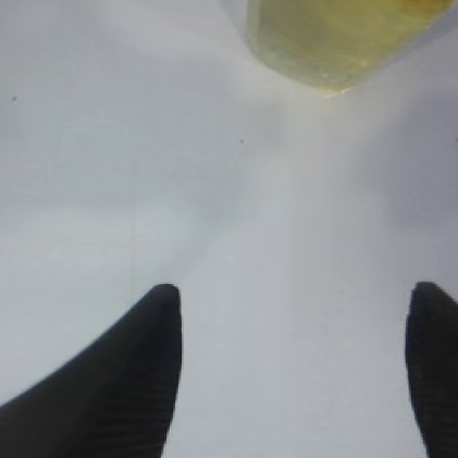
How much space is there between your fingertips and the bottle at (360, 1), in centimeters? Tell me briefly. Around 8.6 cm, I'd say.
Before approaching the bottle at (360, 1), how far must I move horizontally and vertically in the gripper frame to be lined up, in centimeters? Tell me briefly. It's 1.8 cm right and 6.6 cm up.
